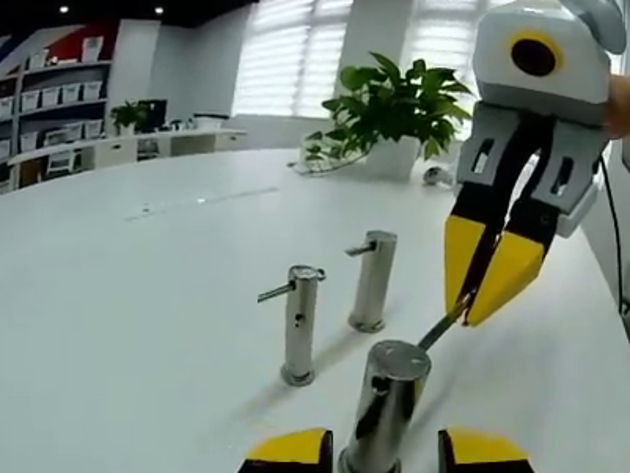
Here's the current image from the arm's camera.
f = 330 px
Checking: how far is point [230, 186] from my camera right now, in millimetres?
Estimated at 607 millimetres.
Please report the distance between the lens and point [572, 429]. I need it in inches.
Somewhere near 4.8 inches.
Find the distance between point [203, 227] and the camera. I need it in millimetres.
That's 384 millimetres.
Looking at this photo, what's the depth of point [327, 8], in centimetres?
Depth: 293.9 centimetres.
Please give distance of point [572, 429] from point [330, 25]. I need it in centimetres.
I'd say 364.0 centimetres.
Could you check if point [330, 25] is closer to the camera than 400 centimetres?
yes
